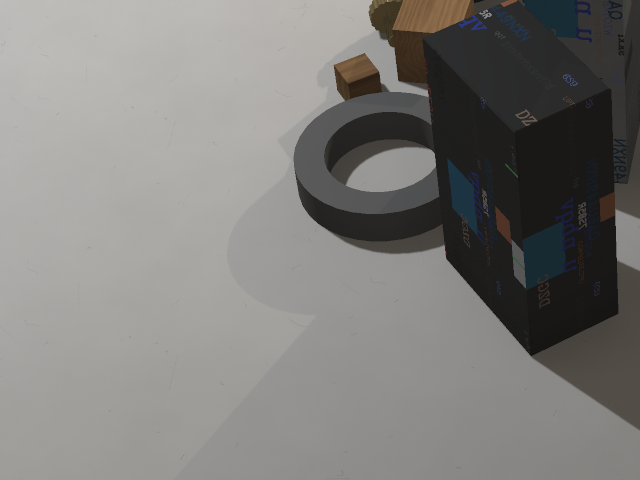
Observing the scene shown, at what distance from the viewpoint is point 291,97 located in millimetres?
1488

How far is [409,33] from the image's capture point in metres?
1.454

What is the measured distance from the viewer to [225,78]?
1.511 m

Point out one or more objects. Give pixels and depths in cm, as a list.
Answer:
- box (524,173): 119.4 cm

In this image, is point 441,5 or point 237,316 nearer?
point 237,316

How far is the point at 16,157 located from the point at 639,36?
422 mm

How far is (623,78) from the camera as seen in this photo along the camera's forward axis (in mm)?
1328

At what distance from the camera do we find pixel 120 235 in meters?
1.410

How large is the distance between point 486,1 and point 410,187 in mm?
219

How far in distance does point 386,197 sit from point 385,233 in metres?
0.023

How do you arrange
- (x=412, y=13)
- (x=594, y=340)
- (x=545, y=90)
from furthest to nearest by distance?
(x=412, y=13) > (x=594, y=340) > (x=545, y=90)

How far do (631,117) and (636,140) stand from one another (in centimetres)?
4.0

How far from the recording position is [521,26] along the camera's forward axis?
48.57 inches

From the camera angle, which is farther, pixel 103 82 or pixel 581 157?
pixel 103 82

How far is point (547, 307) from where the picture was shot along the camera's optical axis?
127.4 cm

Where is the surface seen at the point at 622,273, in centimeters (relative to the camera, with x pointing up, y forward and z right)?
(-2.0, 133.4, 18.4)

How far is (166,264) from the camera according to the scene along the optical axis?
1386 millimetres

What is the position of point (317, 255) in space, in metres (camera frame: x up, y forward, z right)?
(-0.010, 1.376, -0.002)
